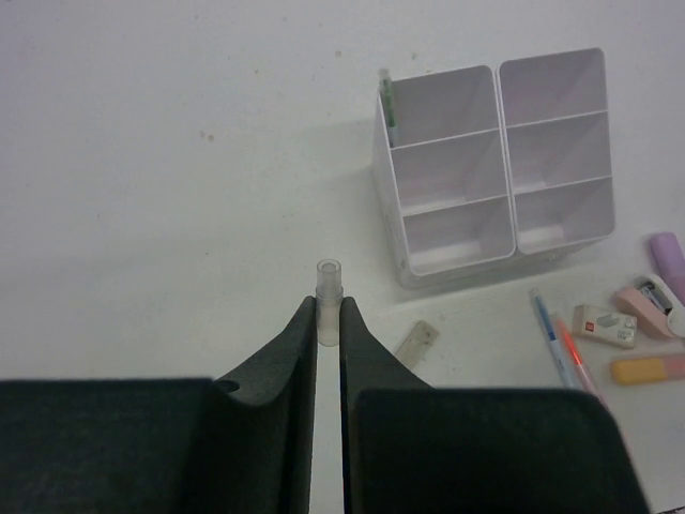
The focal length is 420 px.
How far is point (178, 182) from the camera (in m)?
0.44
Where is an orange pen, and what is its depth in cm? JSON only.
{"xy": [583, 374], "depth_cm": 39.5}
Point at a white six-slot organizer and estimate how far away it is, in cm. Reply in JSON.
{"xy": [493, 179], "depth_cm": 36.3}
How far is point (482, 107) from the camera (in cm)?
35.3
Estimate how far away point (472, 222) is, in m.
0.39
